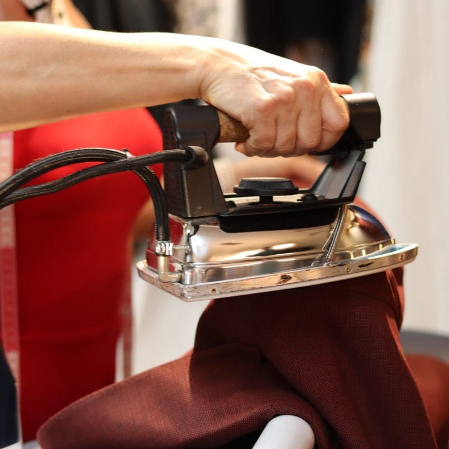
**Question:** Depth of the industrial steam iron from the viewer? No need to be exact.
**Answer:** 67cm.

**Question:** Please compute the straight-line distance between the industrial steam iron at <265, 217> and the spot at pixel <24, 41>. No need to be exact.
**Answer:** 23cm.

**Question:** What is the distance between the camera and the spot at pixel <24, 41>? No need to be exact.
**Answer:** 67cm.

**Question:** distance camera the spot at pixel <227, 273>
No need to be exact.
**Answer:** 63cm.

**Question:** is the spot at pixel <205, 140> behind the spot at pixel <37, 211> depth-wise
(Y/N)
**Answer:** N.

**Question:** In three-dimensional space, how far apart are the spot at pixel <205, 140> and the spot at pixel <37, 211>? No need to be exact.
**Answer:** 34cm.

